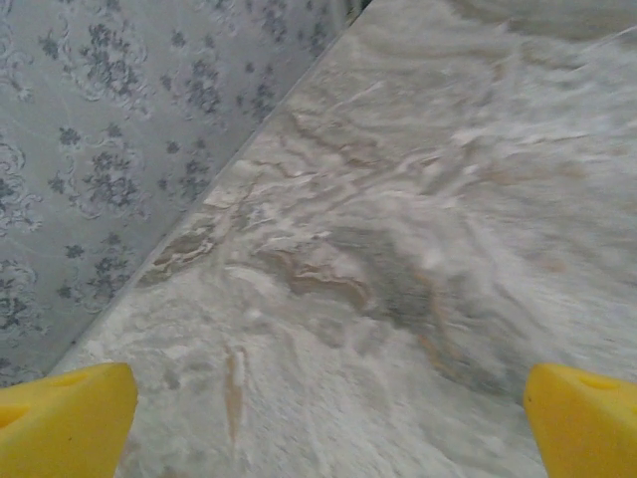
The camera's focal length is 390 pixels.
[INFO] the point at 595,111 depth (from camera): 27.2 cm
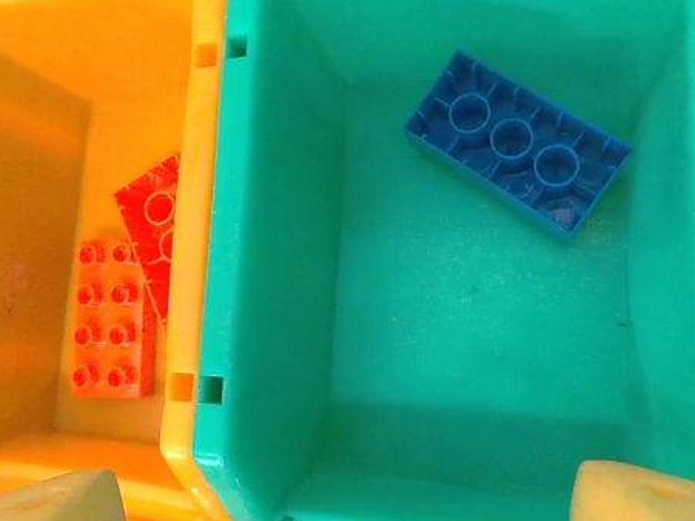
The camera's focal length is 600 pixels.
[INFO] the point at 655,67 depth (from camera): 15.5 cm
